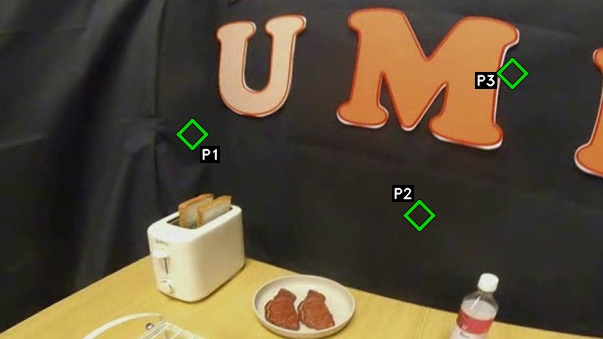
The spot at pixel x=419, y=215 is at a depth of 69 centimeters.
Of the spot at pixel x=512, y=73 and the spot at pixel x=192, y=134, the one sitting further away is the spot at pixel x=192, y=134.
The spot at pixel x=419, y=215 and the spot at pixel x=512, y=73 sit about 38 centimeters from each other.
